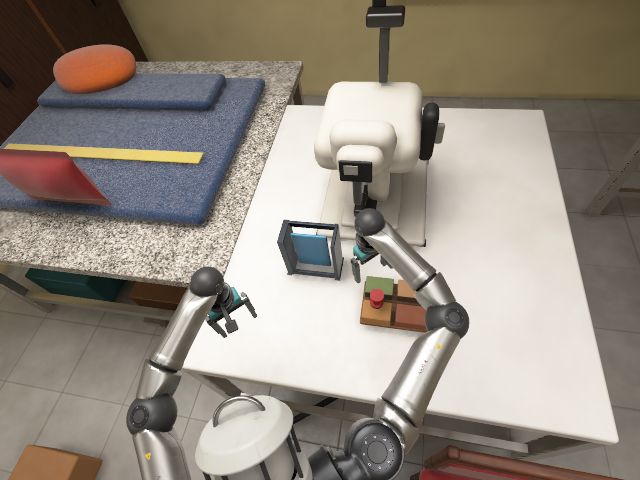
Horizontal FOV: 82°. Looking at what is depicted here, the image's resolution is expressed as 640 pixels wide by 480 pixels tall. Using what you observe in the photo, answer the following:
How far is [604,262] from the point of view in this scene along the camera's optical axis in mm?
2084

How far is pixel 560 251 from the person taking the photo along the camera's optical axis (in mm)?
1305

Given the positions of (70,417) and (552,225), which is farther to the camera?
(70,417)

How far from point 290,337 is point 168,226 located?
73.9 centimetres

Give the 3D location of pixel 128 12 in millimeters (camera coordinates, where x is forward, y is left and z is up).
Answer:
(2973, 1540, 1830)

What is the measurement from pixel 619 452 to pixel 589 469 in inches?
6.21

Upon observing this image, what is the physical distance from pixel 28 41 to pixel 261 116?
58.66 inches

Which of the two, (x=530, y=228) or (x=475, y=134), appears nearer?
(x=530, y=228)

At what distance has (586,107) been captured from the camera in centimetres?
280.8

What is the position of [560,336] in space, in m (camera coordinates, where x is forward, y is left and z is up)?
(1.142, -0.743, -0.298)

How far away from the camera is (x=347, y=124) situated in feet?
3.461

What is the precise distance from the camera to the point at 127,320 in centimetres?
221.4

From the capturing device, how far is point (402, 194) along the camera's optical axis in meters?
1.493

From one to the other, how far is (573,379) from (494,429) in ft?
2.529

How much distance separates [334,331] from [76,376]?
168.3 cm

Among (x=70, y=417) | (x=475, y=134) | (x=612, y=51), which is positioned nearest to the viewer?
(x=475, y=134)

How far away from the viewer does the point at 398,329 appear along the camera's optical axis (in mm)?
1211

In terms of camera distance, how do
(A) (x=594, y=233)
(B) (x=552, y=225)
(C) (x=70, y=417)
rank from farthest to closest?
(A) (x=594, y=233), (C) (x=70, y=417), (B) (x=552, y=225)

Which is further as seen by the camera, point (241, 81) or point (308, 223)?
point (241, 81)

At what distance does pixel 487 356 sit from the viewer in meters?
1.133

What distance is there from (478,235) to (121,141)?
170.6 cm

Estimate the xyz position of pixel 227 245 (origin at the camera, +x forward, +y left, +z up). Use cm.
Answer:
(147.1, 36.8, -2.2)

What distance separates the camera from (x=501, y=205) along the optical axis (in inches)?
56.89
